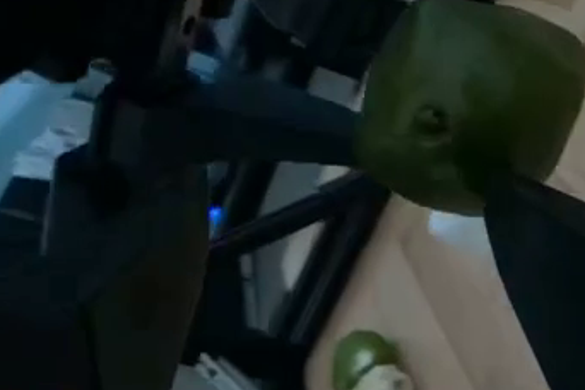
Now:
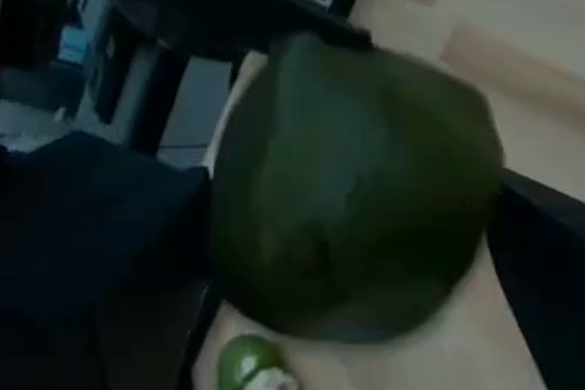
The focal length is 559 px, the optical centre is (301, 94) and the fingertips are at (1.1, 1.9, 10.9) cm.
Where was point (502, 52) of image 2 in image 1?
out of view
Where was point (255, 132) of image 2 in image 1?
[401, 40]
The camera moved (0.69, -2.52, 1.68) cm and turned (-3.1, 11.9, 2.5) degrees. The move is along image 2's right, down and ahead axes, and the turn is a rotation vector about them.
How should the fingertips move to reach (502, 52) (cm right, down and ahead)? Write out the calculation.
In image 1: out of view, so can't triangulate
Depth ≈ 31.5 cm
Right of the camera = (x − centre x) × depth ÷ focal length = (502 − 301) × 31.5 ÷ 559 = 11.3 cm
Down from the camera = (y − centre y) × depth ÷ focal length = (52 − 94) × 31.5 ÷ 559 = -2.4 cm
From the fingertips = (right, down, depth) − fingertips = (11.3, -2.4, 31.5) − (1.1, 1.9, 10.9) = (10.2, -4.3, 20.6) cm
Would the fingertips close on that exact spot? no
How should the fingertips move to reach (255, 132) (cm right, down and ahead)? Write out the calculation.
In image 1: (401, 40)
Lens distortion: small
With the camera's turn undone = (401, 40) rotated by (3.1, -11.9, -2.5) degrees = (281, 8)
Disparity in y = 8 − 132 = -124 px
Pixels from centre = 8 − 94 = -86 px
Depth = (focal length × move down − pixels from centre × move ahead) ÷ disparity = (559 × (-2.52) − (-86) × 1.68) ÷ (-124) = (-1408.68 − (-144.48)) ÷ (-124) = -1264.2 ÷ (-124) = 10.2 cm
Right of the camera = (x − centre x) × depth ÷ focal length = (255 − 301) × 10.2 ÷ 559 = -0.8 cm
Down from the camera = (y − centre y) × depth ÷ focal length = (132 − 94) × 10.2 ÷ 559 = 0.7 cm
From the fingertips = (right, down, depth) − fingertips = (-0.8, 0.7, 10.2) − (1.1, 1.9, 10.9) = (-1.9, -1.2, -0.7) cm
Would the fingertips close on that exact spot? maybe
